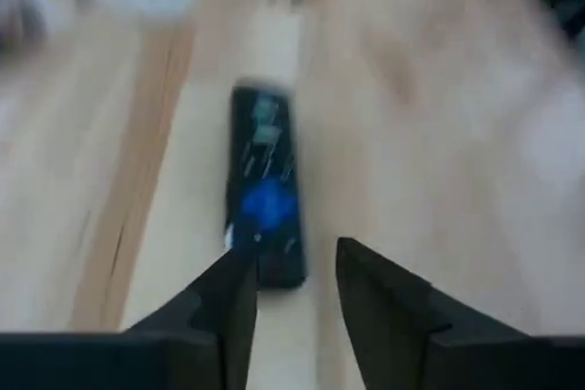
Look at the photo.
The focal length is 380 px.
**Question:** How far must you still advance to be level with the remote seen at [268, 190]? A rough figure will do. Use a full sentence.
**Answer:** The fingertips would draw level with the remote seen at [268, 190] after a forward move of 0.09 m.

